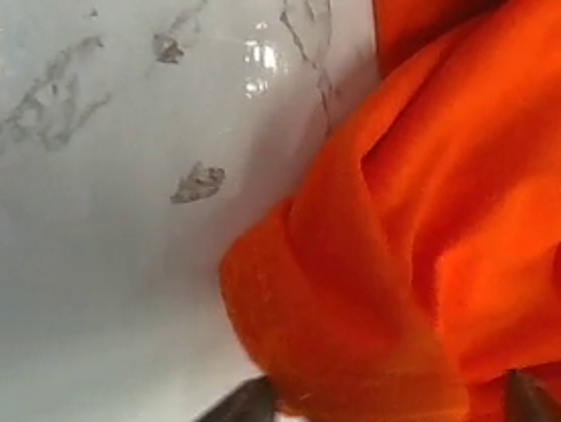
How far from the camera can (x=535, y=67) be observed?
0.524 ft

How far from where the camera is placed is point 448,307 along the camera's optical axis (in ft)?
0.576

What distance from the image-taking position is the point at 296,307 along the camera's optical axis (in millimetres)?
149

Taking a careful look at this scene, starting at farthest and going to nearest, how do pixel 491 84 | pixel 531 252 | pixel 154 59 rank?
1. pixel 531 252
2. pixel 491 84
3. pixel 154 59

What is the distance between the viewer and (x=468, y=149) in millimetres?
162

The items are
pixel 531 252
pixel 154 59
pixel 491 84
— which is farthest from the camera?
pixel 531 252

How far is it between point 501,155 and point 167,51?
0.071 m

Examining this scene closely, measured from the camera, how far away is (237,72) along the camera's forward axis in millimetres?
147

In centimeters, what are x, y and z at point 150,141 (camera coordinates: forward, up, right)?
(14.1, 1.1, -2.1)

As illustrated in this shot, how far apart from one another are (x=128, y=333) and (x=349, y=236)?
44mm

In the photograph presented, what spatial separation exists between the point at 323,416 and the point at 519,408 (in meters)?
0.045

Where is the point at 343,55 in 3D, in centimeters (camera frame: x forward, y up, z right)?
(16.0, 3.0, 1.3)

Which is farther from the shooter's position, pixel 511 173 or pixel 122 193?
pixel 511 173

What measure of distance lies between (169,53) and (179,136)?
0.56 inches

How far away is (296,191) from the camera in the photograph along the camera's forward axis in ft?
0.529

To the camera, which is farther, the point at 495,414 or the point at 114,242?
the point at 495,414

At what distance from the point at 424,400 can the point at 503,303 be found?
50 millimetres

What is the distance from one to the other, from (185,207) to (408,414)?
0.057m

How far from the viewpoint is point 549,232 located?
0.575 ft

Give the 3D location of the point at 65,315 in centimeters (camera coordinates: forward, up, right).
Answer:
(14.0, -1.8, -3.6)

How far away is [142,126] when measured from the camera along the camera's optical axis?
0.455 feet

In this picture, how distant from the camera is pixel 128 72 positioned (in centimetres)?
13.5

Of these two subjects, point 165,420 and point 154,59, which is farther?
point 165,420
